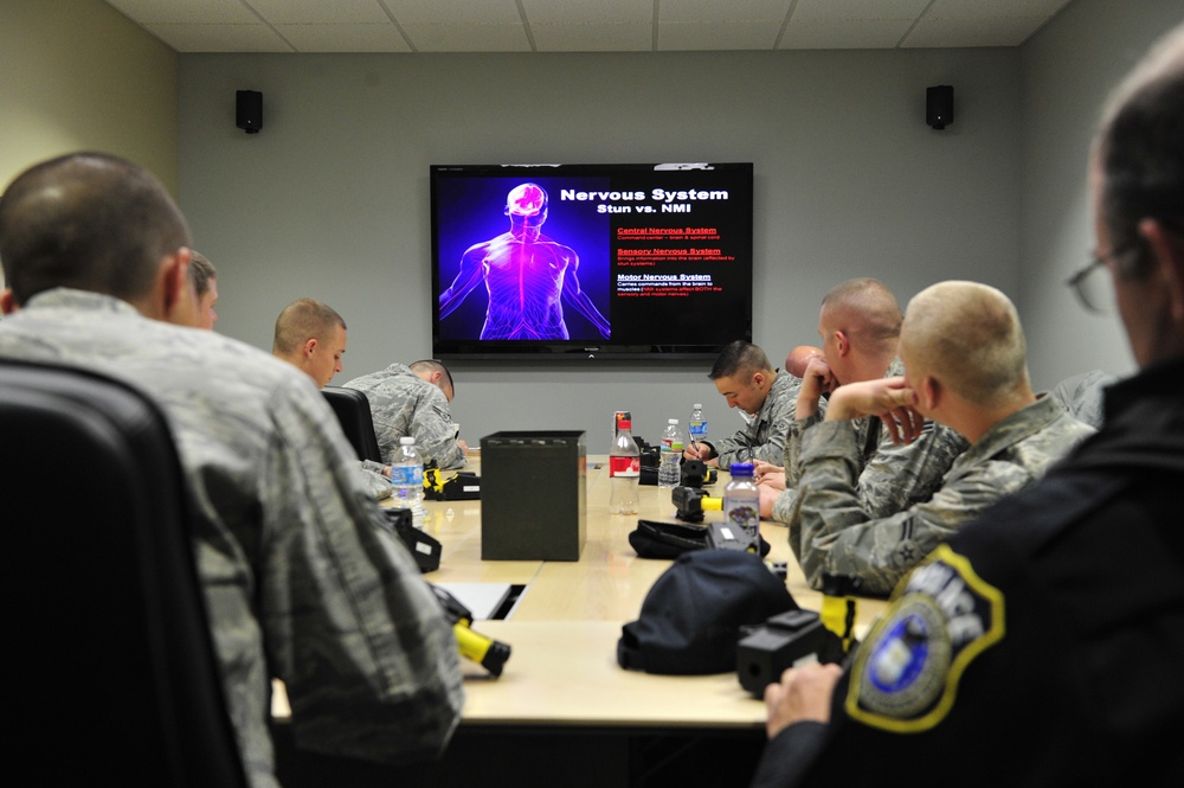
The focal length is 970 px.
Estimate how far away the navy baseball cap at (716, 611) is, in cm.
151.7
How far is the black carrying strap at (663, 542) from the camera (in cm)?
233.0
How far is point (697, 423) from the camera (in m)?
5.000
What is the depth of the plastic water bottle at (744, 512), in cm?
226.0
